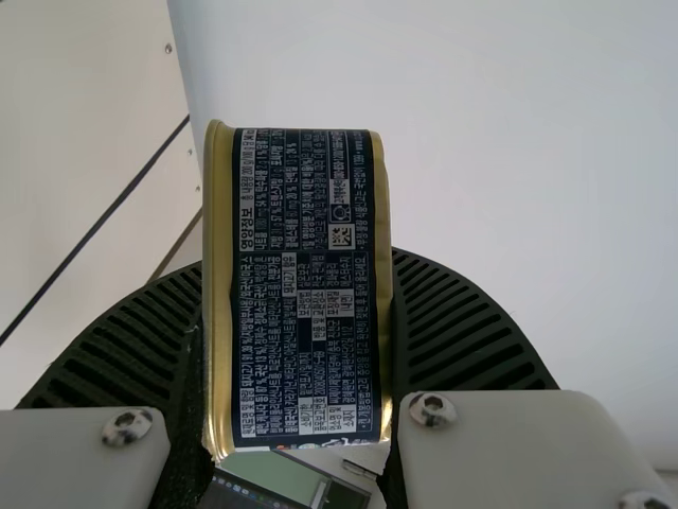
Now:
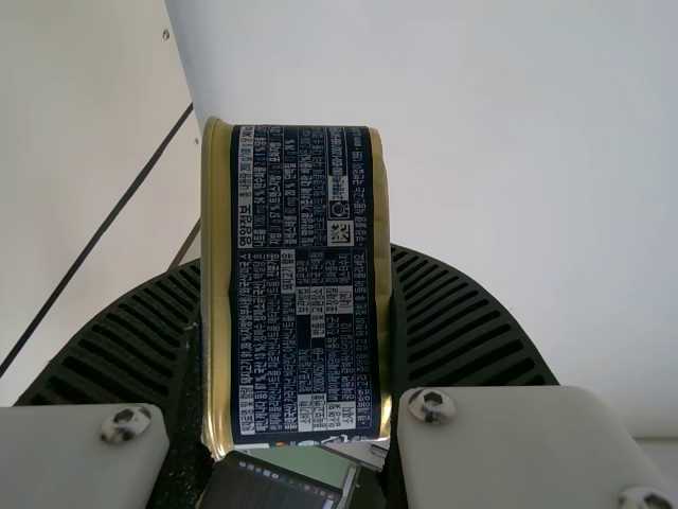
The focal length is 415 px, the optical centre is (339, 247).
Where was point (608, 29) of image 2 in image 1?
[594, 76]
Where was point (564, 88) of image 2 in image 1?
[551, 127]
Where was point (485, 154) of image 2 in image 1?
[473, 184]
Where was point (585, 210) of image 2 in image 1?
[566, 243]
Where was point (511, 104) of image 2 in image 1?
[500, 138]
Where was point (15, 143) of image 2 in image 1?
[8, 148]
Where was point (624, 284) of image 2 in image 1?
[600, 316]
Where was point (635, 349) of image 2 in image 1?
[607, 379]
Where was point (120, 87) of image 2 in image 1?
[118, 96]
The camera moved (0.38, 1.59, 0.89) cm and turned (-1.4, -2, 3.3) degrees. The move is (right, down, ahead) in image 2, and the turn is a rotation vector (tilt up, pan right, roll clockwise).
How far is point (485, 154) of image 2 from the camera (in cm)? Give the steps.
In image 1: (473, 184)
Lens distortion: small
Corrected for the turn = (473, 184) rotated by (1.4, 2, -3.3) degrees = (486, 165)
Shift in y = 165 - 154 = 11 px
Pixels from centre = 165 - 247 = -82 px
Depth = (focal length · move down - pixels from centre · move ahead) / shift = (415 · 1.59 - (-82) · 0.89) / 11 = (659.85 - (-72.98)) / 11 = 732.83 / 11 = 66.6 cm
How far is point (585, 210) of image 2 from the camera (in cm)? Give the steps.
In image 1: (566, 243)
Lens distortion: small
Corrected for the turn = (566, 243) rotated by (1.4, 2, -3.3) degrees = (584, 219)
Shift in y = 219 - 210 = 9 px, too small to triangulate
Depth by eye ≈ 68.0 cm
